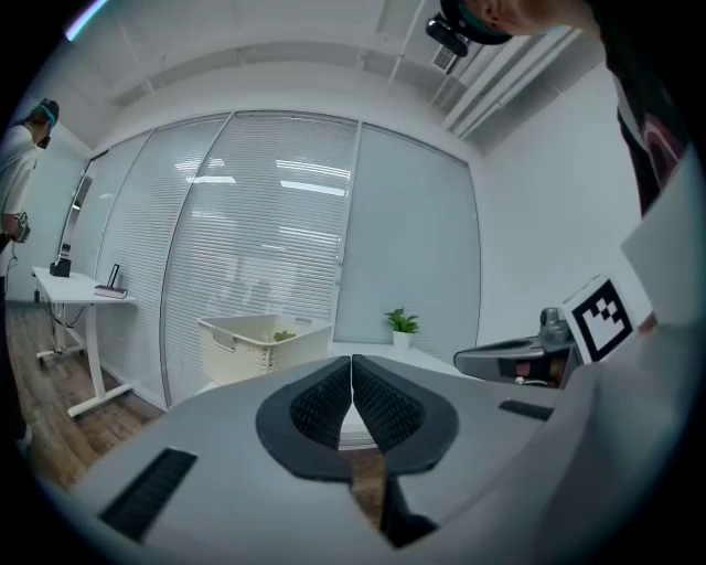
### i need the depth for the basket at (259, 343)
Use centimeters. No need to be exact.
25

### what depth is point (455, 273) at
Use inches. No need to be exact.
42

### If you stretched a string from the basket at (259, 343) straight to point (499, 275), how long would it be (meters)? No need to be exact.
1.51

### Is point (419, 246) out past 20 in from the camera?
Yes

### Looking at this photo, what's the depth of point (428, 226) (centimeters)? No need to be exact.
105

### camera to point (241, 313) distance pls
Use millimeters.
782

